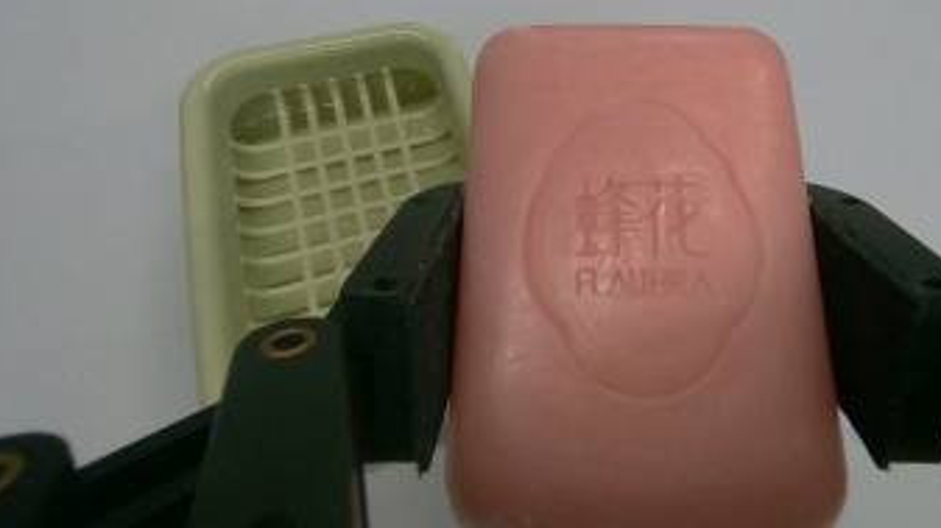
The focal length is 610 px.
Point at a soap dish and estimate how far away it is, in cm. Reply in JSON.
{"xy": [328, 118], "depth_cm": 19.6}
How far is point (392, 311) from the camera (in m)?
0.064
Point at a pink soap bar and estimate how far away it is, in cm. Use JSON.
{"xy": [643, 400], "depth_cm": 6.8}
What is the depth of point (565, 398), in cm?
6.8
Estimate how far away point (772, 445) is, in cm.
6.7
